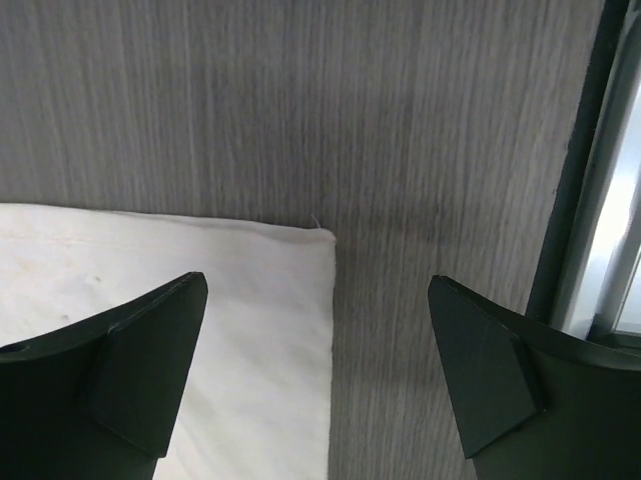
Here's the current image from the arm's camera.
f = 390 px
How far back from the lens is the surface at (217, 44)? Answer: About 160 millimetres.
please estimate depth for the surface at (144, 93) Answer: About 171 millimetres.
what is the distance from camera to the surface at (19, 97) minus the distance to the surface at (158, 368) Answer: About 74 millimetres.
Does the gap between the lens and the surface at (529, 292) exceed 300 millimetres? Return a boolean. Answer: False
